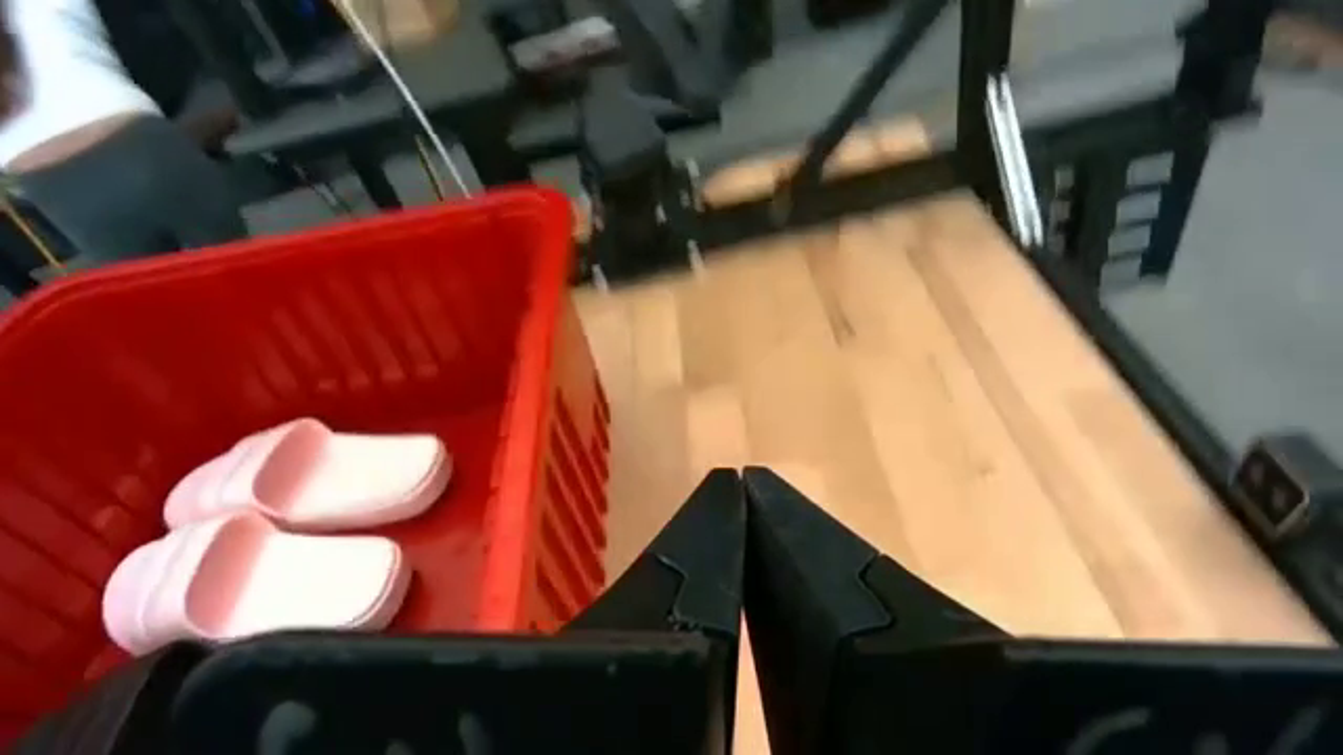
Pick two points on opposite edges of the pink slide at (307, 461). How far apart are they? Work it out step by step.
Physical size ≈ 9.5 cm
Edge pixels: (307, 420), (307, 529)
Size in the image = 529 - 420 = 109 px
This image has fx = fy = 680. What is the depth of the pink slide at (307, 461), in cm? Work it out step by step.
Depth = focal length · physical size / size in the image = 680 · 9.5 / 109 = 59.3 cm
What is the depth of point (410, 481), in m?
0.550
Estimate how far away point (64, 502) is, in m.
0.497
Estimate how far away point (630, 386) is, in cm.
63.9
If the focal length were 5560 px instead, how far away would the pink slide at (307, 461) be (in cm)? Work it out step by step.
Depth = focal length · physical size / size in the image = 5560 · 9.5 / 109 = 484.6 cm
